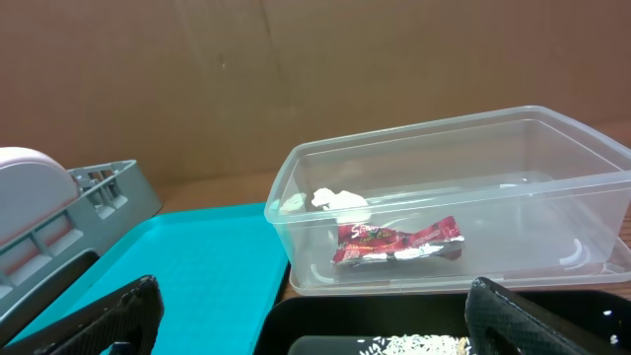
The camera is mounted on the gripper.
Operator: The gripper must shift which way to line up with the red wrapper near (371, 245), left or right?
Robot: Right
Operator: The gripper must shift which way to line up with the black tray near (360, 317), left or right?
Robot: Right
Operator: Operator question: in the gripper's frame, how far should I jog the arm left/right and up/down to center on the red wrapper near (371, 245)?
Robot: Right: 5.7 cm / down: 12.5 cm
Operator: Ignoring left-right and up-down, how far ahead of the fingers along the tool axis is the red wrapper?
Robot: 19.2 cm
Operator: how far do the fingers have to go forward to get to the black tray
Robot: 12.8 cm
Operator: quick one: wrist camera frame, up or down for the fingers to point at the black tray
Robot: Down
